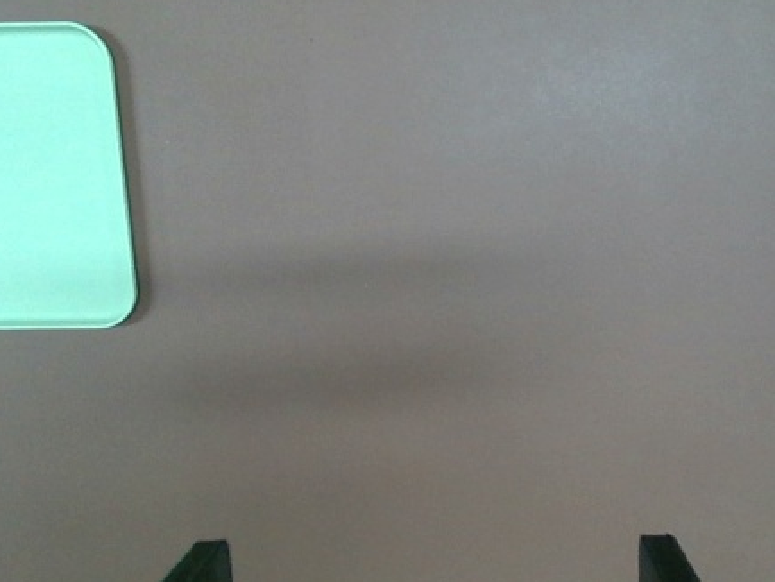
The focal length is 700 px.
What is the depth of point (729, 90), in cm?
58.4
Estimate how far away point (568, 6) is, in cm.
57.3
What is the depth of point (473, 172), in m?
0.604
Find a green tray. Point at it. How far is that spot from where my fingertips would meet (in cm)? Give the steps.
Where the fingertips would meet: pixel (436, 546), depth ≈ 16.4 cm
Green tray: pixel (18, 230), depth ≈ 62.2 cm
Ahead = object depth − fingertip depth = 62.2 − 16.4 = 45.8 cm
Right of the fingertips ≈ -40.9 cm
Down from the fingertips ≈ -11.8 cm
Distance = √(ahead² + right² + down²) = √(45.8² + (-40.9)² + (-11.8)²) = 62.5 cm
